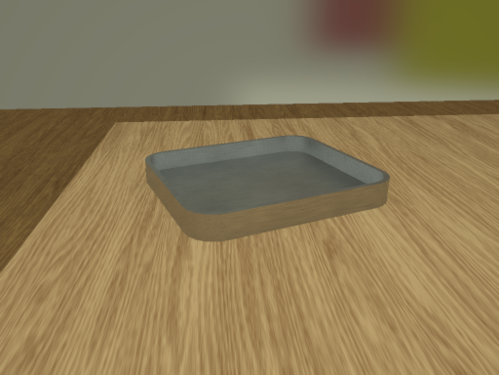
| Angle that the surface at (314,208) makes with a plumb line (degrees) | 0 |
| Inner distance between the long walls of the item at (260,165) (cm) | 15 |
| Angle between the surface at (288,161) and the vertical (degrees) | 90 |
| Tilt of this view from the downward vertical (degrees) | 68 |
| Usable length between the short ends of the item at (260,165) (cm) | 17 |
